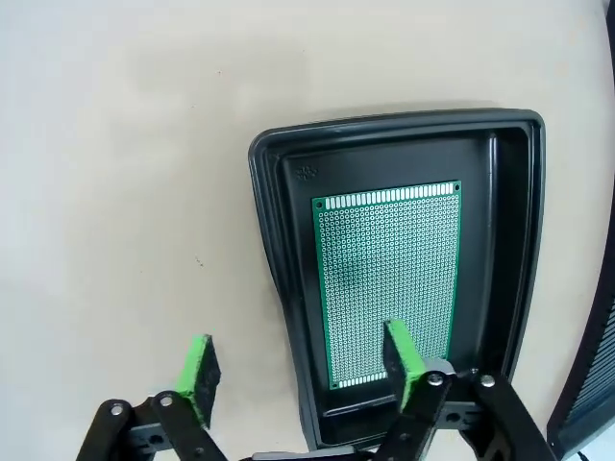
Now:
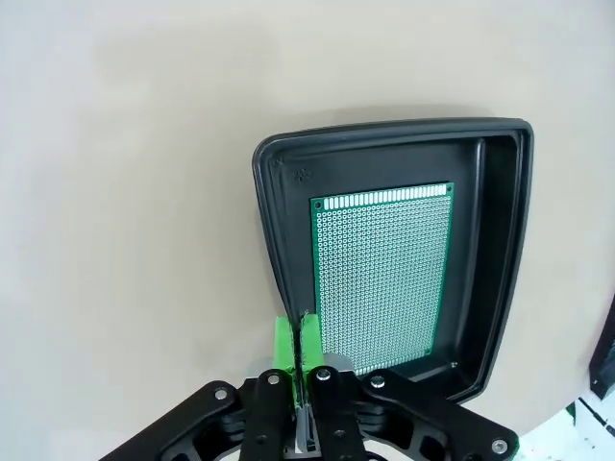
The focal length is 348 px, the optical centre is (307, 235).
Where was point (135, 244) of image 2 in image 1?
[6, 266]
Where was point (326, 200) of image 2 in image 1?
moved
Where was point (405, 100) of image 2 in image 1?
[232, 132]
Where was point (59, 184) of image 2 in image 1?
out of view
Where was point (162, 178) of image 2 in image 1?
[19, 211]
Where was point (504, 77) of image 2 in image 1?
[381, 95]
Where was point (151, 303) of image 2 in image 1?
[23, 318]
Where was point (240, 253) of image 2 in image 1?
[81, 284]
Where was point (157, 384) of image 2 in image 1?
[40, 391]
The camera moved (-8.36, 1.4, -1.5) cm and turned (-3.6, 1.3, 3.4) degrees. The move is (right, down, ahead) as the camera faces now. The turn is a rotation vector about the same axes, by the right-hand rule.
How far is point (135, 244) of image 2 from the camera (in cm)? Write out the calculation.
Same point in image 1: (6, 266)
Lens distortion: too large to triangulate
Depth by eye ≈ 14.9 cm
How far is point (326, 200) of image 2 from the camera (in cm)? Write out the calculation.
Same point in image 1: it moved, so can't triangulate
Depth by eye ≈ 14.6 cm
